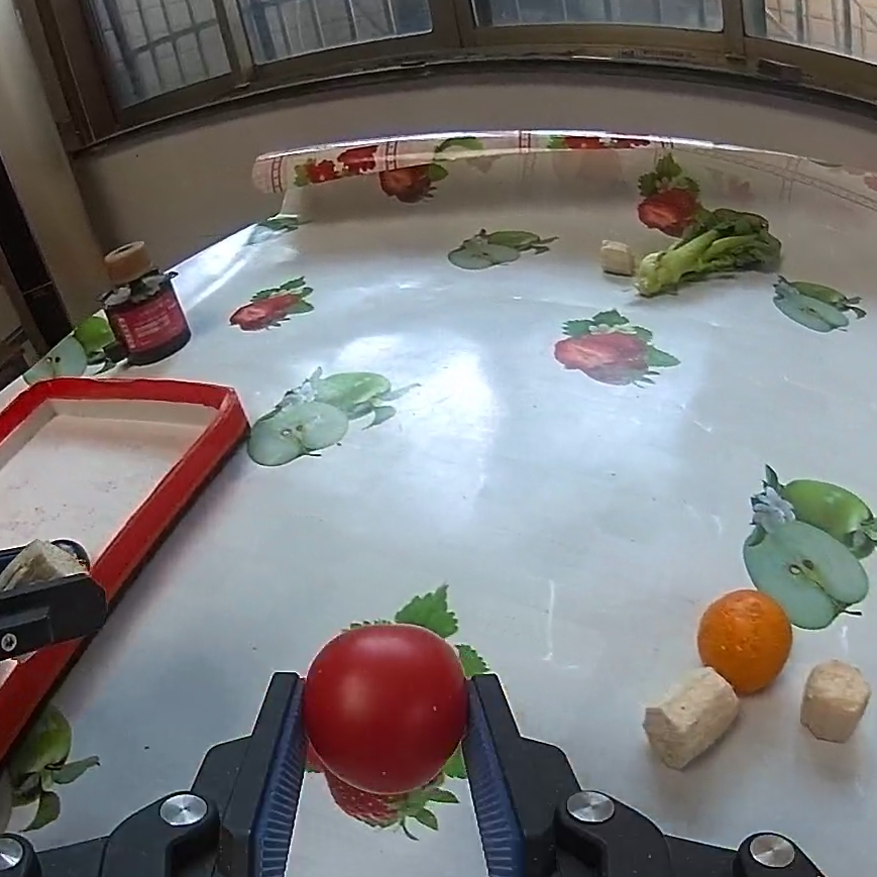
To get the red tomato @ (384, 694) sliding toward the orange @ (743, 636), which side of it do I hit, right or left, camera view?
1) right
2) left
2
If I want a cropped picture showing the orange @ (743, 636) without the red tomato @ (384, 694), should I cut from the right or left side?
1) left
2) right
1
